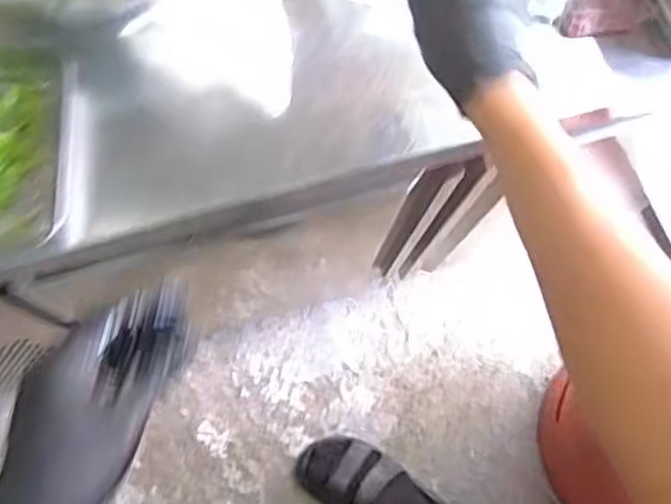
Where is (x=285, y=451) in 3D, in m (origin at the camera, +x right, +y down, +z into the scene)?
(-0.098, 0.358, 1.359)

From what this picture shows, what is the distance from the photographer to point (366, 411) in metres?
1.39

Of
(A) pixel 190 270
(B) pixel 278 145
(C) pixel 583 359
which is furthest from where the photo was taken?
(A) pixel 190 270

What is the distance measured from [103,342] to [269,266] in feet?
3.30

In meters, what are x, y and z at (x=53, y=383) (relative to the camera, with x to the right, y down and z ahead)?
(-0.154, 0.070, 0.383)

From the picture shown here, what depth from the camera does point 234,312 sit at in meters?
1.39

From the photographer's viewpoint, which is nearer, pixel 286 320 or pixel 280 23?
pixel 280 23

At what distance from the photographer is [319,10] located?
2.282 feet

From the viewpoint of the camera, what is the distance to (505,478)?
1.39 m

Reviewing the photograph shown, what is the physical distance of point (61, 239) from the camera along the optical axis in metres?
0.61

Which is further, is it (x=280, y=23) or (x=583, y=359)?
(x=280, y=23)

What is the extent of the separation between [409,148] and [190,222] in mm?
217

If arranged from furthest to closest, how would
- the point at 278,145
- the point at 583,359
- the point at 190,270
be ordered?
the point at 190,270 > the point at 278,145 > the point at 583,359

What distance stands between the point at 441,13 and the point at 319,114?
19.5 centimetres

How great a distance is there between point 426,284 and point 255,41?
849mm

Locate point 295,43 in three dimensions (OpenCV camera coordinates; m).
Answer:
(-0.040, -0.202, 0.663)

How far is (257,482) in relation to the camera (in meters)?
1.35

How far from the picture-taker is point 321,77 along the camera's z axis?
2.169ft

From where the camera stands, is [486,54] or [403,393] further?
[403,393]

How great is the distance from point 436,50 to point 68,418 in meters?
0.32

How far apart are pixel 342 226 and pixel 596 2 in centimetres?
81.7

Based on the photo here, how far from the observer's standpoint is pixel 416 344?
1.42 meters

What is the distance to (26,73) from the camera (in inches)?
26.09
